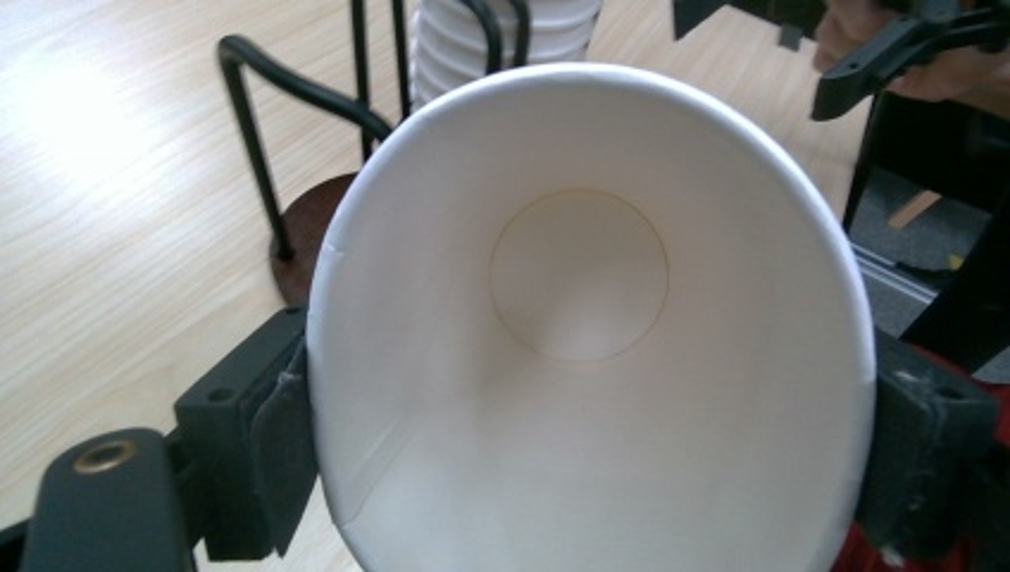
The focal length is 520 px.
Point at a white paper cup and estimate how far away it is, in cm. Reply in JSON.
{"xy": [584, 346], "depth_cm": 12.9}
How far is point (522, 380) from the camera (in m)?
0.120
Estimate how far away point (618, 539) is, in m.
0.087
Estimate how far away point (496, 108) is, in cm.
7.2
